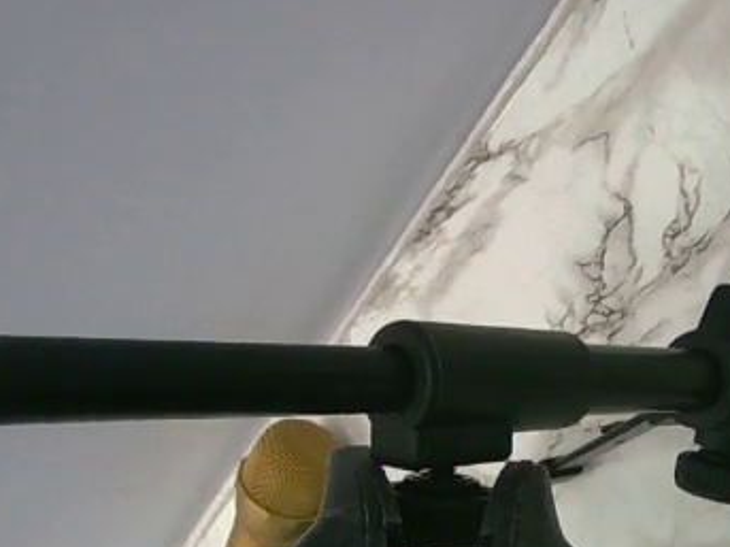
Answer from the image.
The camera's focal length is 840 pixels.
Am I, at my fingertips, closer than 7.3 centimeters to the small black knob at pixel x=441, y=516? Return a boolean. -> True
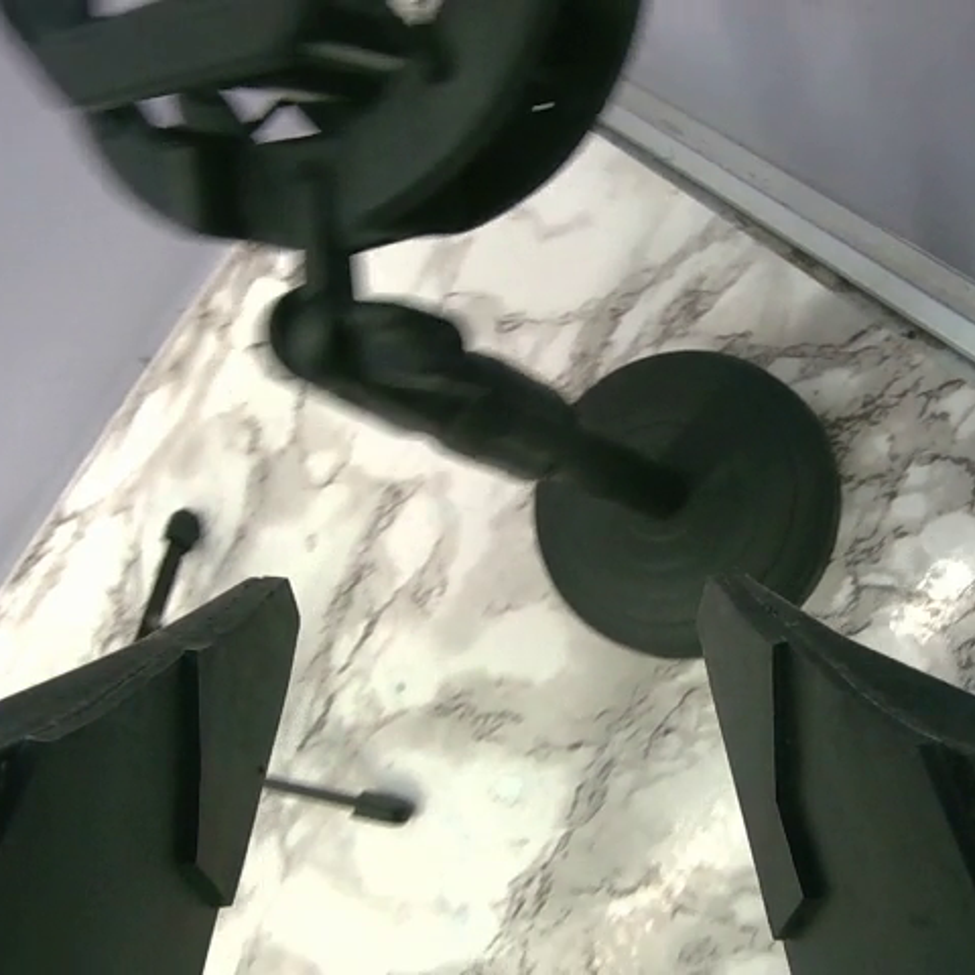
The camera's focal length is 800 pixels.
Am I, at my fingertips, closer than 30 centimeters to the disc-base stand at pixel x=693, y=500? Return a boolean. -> True
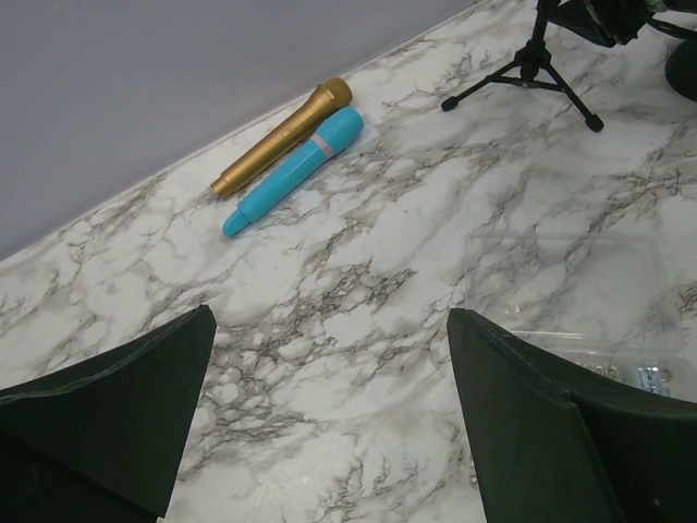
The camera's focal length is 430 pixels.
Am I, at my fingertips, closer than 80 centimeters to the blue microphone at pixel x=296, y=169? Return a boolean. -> True
